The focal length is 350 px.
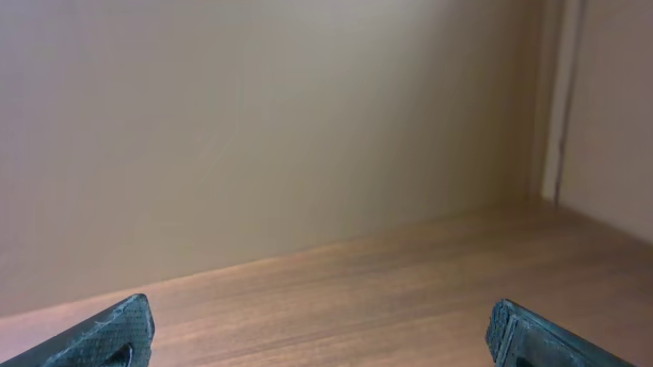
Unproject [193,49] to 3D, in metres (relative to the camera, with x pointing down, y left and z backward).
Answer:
(-0.200, 0.198, -0.515)

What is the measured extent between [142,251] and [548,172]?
0.791 meters

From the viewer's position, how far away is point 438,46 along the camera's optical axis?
58.1 cm

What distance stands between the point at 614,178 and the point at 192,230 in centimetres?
72.2

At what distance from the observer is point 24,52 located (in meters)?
0.477

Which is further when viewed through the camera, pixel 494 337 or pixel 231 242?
pixel 231 242

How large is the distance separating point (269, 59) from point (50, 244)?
0.478m

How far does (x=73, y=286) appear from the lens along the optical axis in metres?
0.603

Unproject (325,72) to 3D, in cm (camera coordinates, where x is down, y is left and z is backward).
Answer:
(-18.1, 0.1, -56.2)

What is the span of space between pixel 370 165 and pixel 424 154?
10.3 centimetres

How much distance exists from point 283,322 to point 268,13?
449 millimetres

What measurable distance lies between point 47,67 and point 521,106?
778 mm

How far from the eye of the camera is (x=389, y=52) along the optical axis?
57.0cm

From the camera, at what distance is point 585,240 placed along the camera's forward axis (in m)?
0.542

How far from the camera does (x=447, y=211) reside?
691 mm

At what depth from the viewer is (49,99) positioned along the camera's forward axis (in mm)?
504

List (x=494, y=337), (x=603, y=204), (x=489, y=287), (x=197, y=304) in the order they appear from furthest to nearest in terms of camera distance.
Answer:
(x=603, y=204)
(x=197, y=304)
(x=489, y=287)
(x=494, y=337)

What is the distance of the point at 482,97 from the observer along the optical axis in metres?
0.625

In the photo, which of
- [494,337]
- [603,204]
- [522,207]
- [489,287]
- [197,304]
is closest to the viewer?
[494,337]

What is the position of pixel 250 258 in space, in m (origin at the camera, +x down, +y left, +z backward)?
(0.141, 0.143, -0.646)

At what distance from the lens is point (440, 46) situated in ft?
1.909

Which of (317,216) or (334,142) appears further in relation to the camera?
(317,216)

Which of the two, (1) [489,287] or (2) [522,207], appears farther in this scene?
(2) [522,207]
